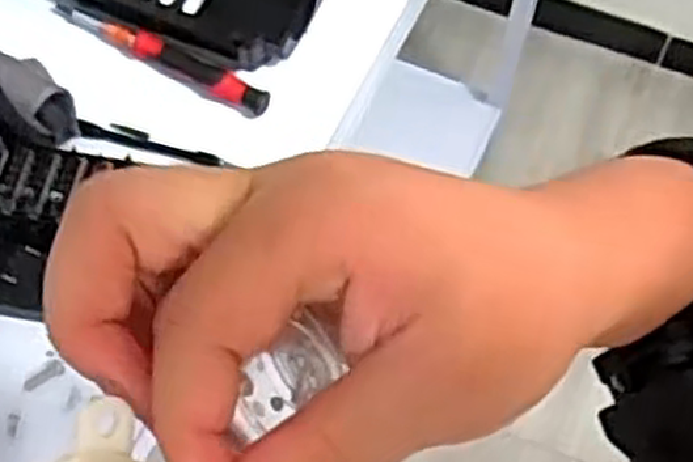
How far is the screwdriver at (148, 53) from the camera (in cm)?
66.1
